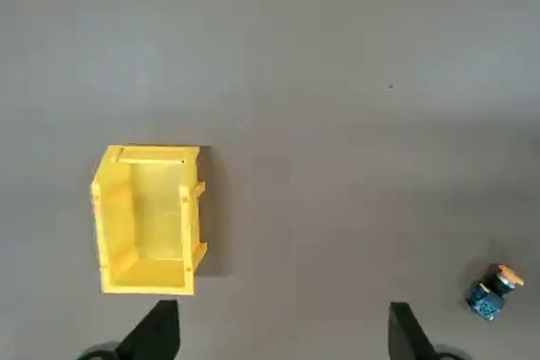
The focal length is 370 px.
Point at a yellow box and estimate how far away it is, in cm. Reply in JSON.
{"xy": [146, 188], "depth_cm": 50.1}
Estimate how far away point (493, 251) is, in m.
0.532
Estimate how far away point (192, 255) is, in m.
0.450
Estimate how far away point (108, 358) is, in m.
0.098
